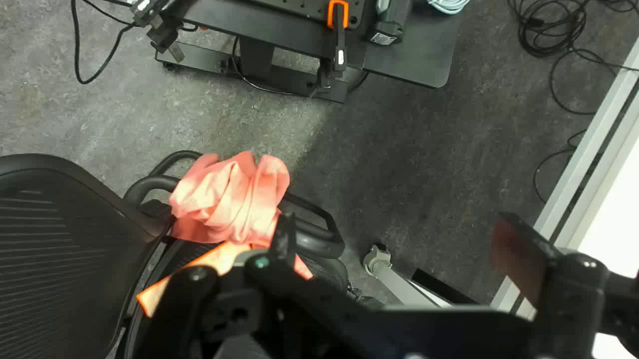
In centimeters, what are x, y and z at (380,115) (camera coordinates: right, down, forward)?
(21.5, -23.4, 132.9)

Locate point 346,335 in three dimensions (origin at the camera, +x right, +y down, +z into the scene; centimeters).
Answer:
(0.6, 3.4, 7.9)

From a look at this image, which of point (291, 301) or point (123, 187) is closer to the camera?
point (291, 301)

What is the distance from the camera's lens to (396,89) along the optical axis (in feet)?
4.389

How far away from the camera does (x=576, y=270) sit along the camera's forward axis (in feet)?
0.359

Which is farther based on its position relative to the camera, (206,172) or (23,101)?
(23,101)

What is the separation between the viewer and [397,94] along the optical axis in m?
1.338

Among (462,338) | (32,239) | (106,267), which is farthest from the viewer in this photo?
(106,267)

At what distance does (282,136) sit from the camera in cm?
128.3

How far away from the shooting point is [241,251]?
2.666ft

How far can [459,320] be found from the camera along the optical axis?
92mm

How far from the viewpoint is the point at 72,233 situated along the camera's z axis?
447 millimetres

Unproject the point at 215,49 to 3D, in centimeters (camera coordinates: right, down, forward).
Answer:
(-35.3, -44.0, 123.3)

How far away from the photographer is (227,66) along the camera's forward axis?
1183 millimetres

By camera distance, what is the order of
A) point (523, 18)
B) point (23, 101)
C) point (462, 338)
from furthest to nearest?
point (523, 18) → point (23, 101) → point (462, 338)

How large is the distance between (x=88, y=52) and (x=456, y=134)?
4.259ft

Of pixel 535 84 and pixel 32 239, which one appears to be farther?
pixel 535 84

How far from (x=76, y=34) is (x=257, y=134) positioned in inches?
25.05

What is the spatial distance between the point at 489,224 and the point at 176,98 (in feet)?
4.039

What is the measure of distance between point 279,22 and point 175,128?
84.5cm

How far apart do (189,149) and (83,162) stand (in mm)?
339

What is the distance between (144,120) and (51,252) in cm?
88.4

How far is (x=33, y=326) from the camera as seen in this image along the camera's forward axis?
1.546ft
